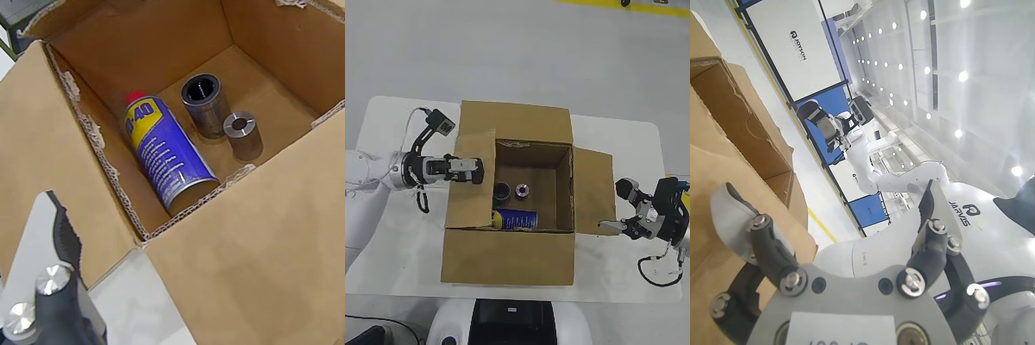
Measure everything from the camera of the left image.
Input: Checking: how far is the dark metal sleeve at (202, 99) from my camera right now, in inches? Format: JSON
Output: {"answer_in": 16.0}
Input: Given the box at (284, 32) and the spot at (302, 3), return the one farther from the camera. Format: JSON
Output: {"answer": "box at (284, 32)"}
Input: Which is closer to the camera if you compare the smaller metal collar at (243, 132) and the spot at (327, 242)? Format: JSON
Output: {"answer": "spot at (327, 242)"}
Input: Less than 22 in between the lens and the spot at (76, 142)? Format: JSON
Output: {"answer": true}
Input: For the log: distance between the spot at (76, 142) and the spray can at (170, 146), in inches? Format: JSON
Output: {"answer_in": 4.3}
Input: How far back from the lens is the spray can at (170, 146), in inches? Format: JSON
Output: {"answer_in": 14.4}
Input: What's the camera's distance to the spot at (331, 294), in inches? Format: JSON
Output: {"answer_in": 6.7}
